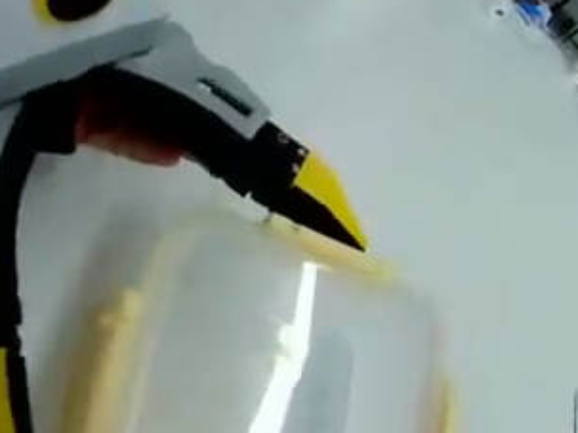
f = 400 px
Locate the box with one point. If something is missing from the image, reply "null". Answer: x=271, y=391
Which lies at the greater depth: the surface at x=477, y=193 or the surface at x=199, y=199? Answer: The surface at x=477, y=193, I'd say.
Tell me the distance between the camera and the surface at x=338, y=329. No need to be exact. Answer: Somewhere near 9 inches.
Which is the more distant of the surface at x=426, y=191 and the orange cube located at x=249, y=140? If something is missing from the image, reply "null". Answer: null
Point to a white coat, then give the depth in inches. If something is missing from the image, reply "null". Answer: null
